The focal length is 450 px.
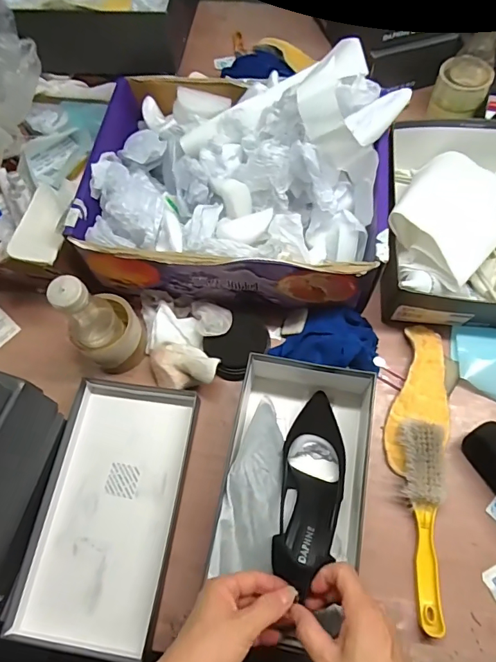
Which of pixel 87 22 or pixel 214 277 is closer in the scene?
pixel 214 277

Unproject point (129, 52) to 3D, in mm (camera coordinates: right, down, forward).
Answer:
(-190, -448, 723)

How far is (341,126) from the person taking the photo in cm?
53.6

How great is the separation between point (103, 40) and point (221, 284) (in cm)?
45.4

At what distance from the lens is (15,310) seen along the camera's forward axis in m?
0.704

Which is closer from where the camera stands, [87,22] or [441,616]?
[441,616]

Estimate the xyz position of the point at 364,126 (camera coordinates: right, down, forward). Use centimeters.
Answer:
(15.1, -26.4, 58.2)

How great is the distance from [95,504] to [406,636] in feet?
1.296

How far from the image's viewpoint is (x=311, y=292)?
603 mm

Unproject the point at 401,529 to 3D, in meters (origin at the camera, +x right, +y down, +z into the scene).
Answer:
(0.186, 0.241, 0.545)

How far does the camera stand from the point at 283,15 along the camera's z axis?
0.970 m

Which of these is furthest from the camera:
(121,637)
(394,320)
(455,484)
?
(394,320)

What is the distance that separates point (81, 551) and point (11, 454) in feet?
0.558

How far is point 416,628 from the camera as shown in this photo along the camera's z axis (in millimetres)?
503

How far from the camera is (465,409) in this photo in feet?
1.973

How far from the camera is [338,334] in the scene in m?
0.612

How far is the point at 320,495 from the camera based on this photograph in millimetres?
539

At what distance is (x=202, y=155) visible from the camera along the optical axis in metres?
0.619

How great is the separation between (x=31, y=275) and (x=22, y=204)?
102 mm

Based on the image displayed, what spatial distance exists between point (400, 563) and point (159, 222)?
0.522 meters

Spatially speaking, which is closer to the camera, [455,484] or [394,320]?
[455,484]

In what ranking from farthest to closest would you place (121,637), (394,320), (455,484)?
1. (394,320)
2. (455,484)
3. (121,637)

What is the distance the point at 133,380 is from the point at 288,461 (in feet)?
0.806
